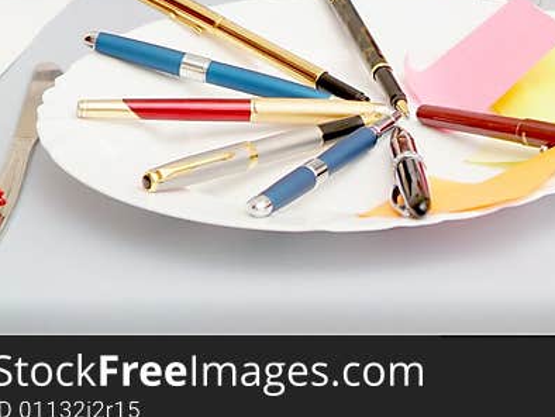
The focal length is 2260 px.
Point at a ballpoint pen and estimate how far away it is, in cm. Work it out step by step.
Pixel: (230, 109)
Edge pixels: (75, 109), (388, 111)
Span in pixels = sqrt((388 - 75)^2 + (111 - 109)^2) = 313 px
Real span ≈ 13.5 cm
Depth = focal length * real span / span in pixels = 2260 * 13.5 / 313 = 97.5 cm
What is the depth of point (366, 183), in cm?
95.2
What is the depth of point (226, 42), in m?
1.055
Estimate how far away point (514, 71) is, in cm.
101.7
